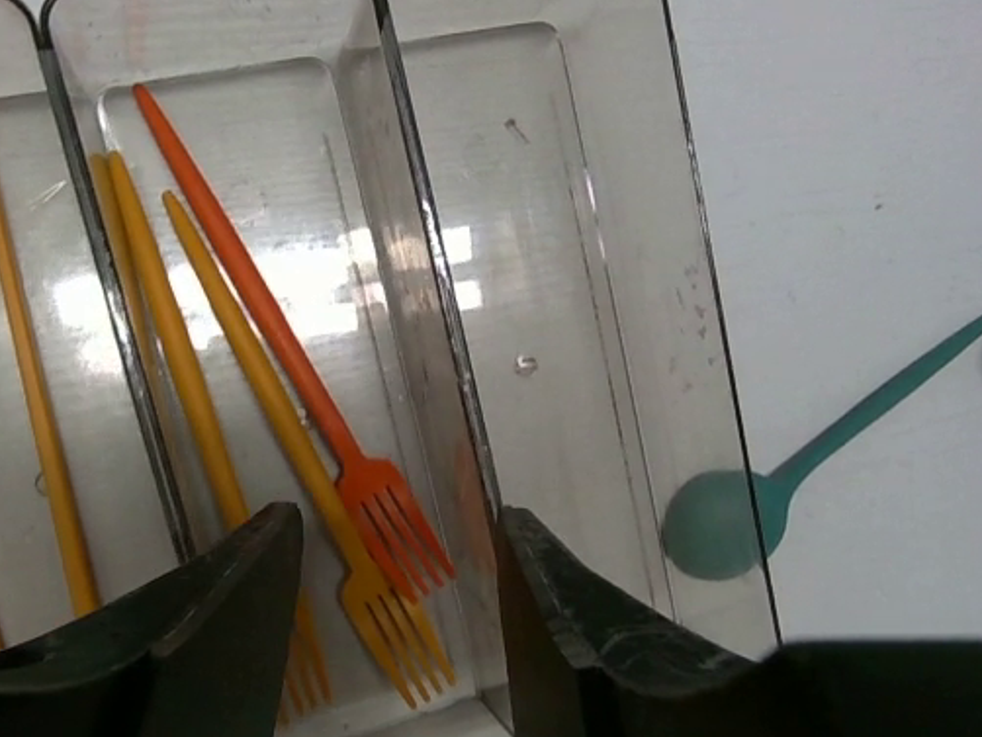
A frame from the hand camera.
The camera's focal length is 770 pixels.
* **hand lateral shift for the teal spoon:** Right: 10 centimetres.
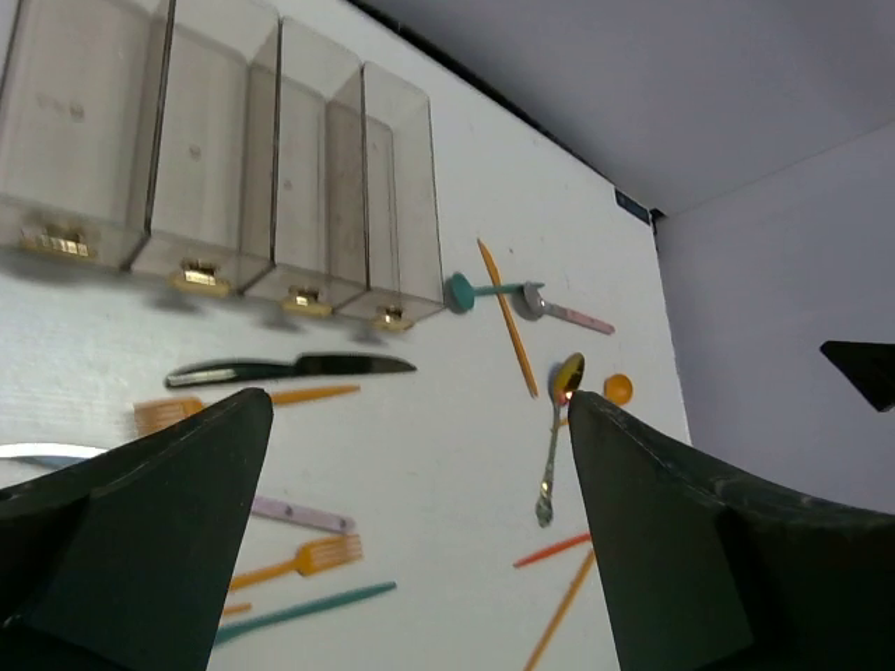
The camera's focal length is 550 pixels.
* **hand lateral shift for the knife at <221, 371>:** Left: 15 centimetres.
